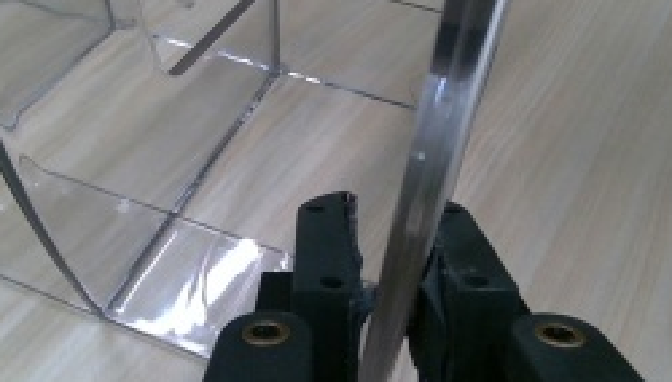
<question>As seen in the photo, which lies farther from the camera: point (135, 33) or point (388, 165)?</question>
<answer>point (135, 33)</answer>
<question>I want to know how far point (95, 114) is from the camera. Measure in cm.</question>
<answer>21.6 centimetres</answer>
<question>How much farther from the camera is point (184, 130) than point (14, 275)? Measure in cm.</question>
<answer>4.2 centimetres</answer>
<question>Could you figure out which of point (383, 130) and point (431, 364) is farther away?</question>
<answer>point (383, 130)</answer>
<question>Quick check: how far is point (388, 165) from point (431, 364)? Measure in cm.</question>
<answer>12.9 centimetres</answer>
